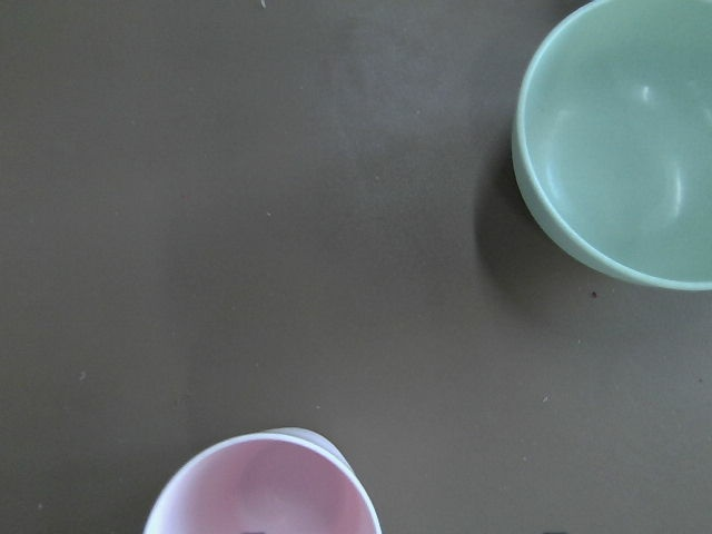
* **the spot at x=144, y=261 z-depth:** 10.2 inches.
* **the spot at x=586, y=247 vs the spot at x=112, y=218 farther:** The spot at x=112, y=218.
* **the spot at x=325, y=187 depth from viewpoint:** 10.5 inches.
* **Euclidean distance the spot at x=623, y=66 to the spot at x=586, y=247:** 4.1 inches.
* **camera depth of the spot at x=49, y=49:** 10.9 inches.
